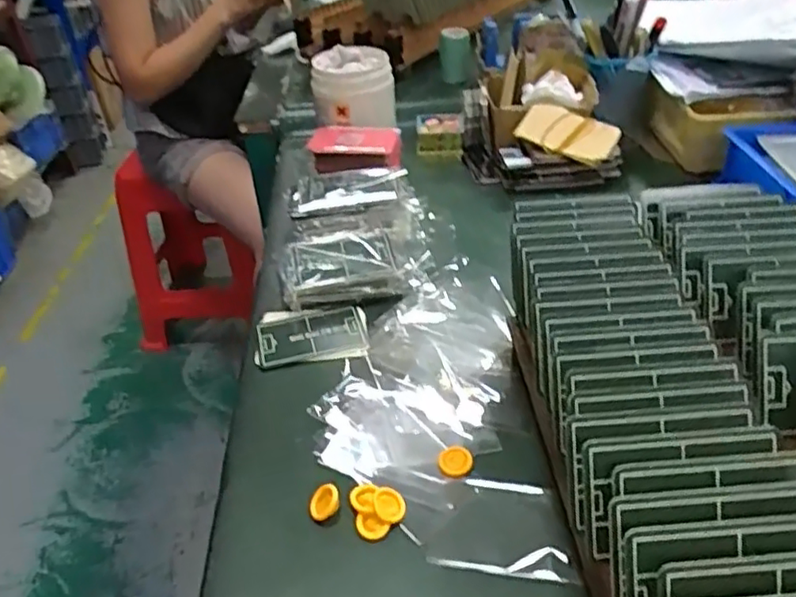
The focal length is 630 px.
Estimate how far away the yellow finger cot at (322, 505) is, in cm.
36.7
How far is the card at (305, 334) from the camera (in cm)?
49.9
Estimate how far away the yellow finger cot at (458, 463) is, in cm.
39.1
